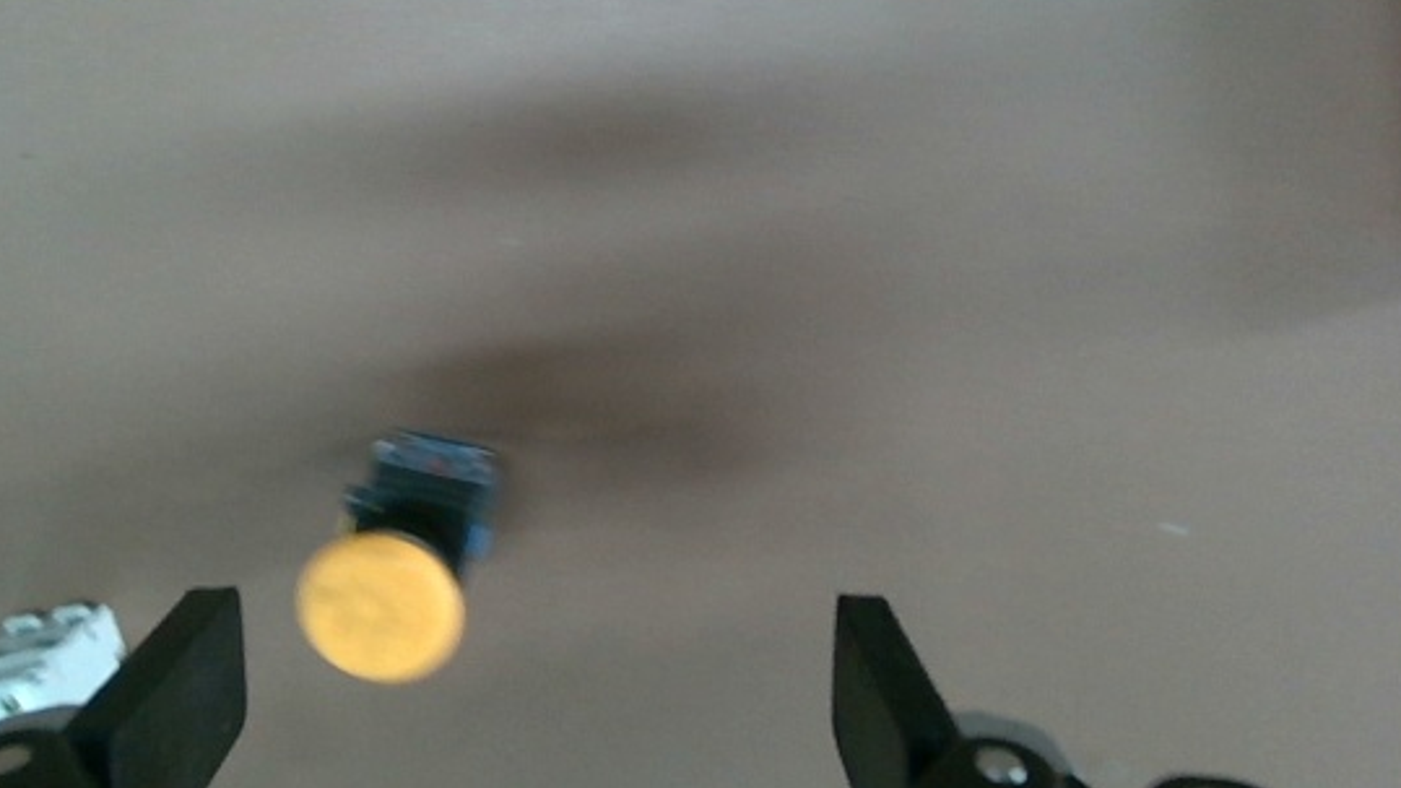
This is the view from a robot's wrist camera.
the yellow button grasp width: 4.1 centimeters
